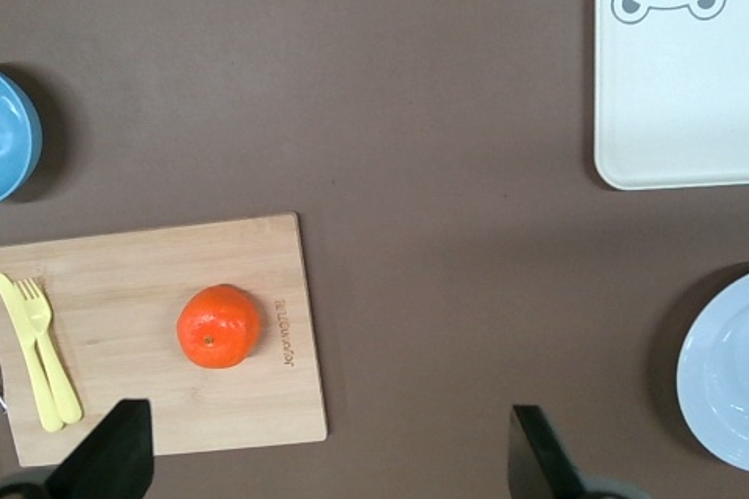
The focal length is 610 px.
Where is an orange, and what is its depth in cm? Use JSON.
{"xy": [220, 319], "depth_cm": 54.8}
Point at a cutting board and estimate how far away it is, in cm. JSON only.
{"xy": [119, 289], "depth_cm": 60.2}
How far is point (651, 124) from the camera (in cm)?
57.2
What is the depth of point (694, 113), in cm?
57.0
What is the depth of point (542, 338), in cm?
61.4
